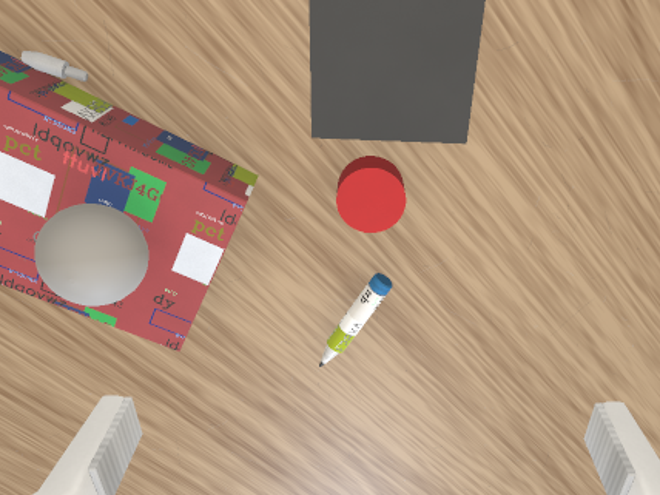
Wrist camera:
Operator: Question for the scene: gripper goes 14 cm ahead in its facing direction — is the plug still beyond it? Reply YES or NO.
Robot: YES
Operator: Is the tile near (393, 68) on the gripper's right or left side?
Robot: Right
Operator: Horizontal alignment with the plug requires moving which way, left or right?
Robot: Left
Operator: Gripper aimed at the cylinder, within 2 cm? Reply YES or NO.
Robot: NO
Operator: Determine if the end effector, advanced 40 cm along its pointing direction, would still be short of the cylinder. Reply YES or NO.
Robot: NO
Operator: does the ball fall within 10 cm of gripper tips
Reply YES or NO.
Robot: NO
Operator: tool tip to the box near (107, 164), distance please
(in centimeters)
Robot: 23.8 cm
